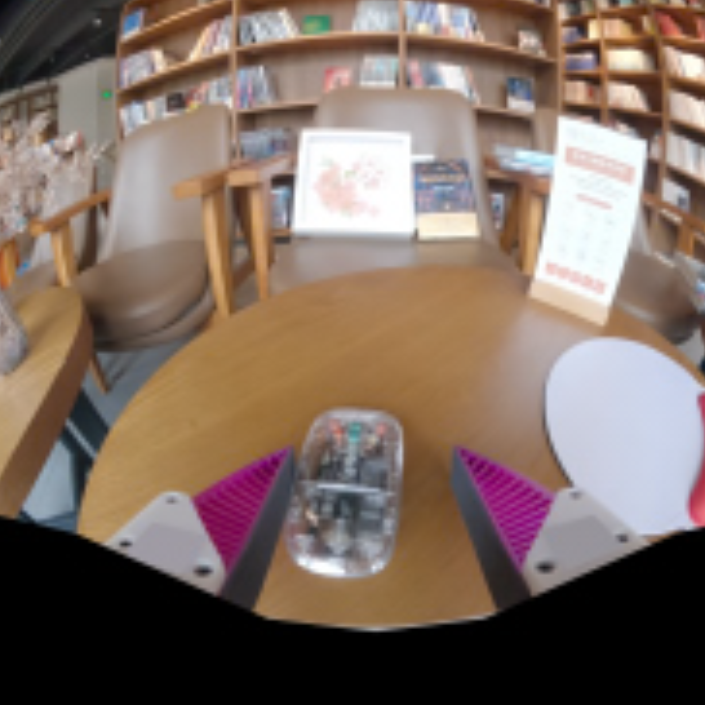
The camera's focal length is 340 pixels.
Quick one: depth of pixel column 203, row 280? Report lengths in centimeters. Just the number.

71.0

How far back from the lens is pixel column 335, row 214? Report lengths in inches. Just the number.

31.0

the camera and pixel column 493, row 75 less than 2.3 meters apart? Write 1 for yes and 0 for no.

1

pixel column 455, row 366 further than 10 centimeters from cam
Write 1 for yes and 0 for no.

1

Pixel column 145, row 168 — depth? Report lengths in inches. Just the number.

31.6

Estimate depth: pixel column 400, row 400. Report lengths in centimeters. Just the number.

25.2

